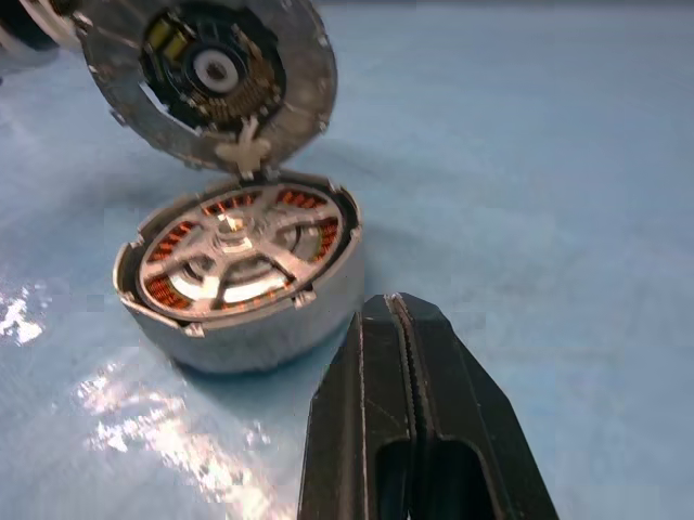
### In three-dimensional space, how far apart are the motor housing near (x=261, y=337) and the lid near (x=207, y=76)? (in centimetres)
Somewhere around 11.1 cm.

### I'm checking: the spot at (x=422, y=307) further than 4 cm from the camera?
Yes.

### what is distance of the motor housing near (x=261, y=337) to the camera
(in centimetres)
14.3 cm or so.

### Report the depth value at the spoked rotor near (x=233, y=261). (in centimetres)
Looks like 16.3 cm.

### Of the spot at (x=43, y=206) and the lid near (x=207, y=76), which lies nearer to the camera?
The lid near (x=207, y=76) is in front.

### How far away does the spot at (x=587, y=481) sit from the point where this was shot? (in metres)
It's about 0.124 m away.

